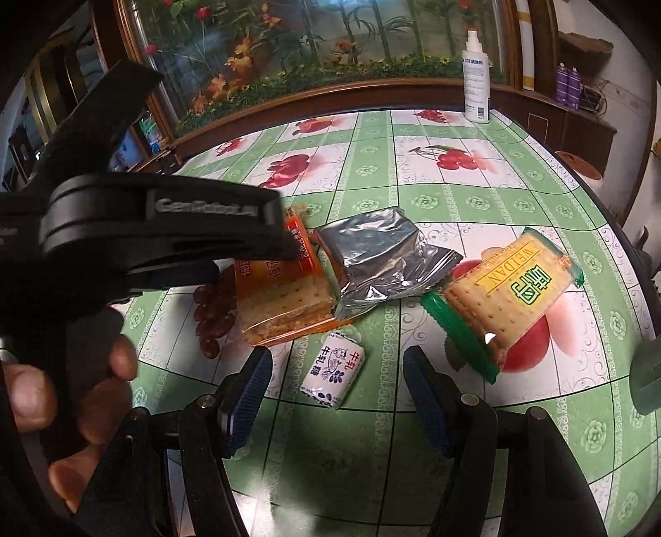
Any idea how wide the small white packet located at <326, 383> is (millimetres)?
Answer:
About 21 millimetres
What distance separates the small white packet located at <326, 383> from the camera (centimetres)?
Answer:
About 11.1 centimetres
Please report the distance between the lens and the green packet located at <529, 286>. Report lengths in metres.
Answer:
About 0.110 metres
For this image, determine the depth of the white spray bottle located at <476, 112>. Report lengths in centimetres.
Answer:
About 30.4 centimetres
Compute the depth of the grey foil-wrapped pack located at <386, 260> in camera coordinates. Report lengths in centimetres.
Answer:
About 13.5 centimetres
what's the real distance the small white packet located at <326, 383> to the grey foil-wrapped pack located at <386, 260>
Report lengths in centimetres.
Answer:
About 7.0 centimetres
